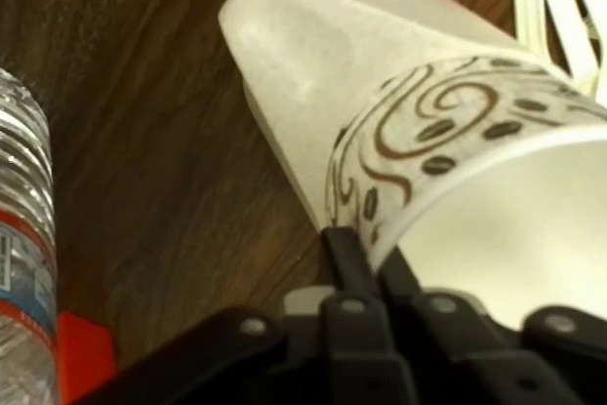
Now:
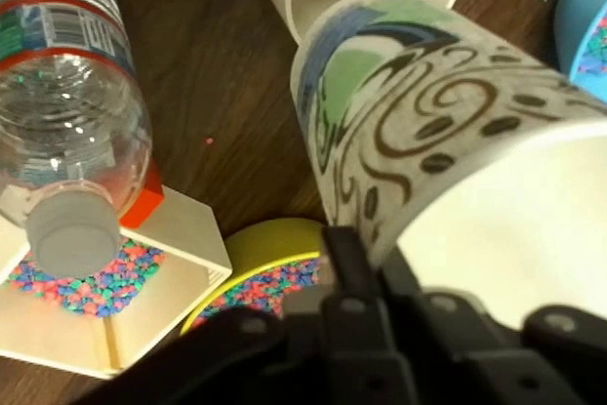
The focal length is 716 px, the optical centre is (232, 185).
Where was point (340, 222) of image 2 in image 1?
on the gripper
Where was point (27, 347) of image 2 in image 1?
out of view
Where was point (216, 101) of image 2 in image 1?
[197, 292]
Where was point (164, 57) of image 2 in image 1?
[132, 241]
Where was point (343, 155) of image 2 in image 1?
moved
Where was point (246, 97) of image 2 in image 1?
[235, 286]
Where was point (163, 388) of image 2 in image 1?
on the gripper
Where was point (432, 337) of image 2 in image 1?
on the gripper
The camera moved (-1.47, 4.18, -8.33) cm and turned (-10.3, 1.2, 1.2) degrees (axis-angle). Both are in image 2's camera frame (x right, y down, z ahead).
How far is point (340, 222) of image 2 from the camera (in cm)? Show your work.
In image 1: it moves with the camera, so can't triangulate
Depth by eye ≈ 17.5 cm
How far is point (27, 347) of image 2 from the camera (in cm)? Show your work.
In image 1: out of view, so can't triangulate
Depth by eye ≈ 46.8 cm
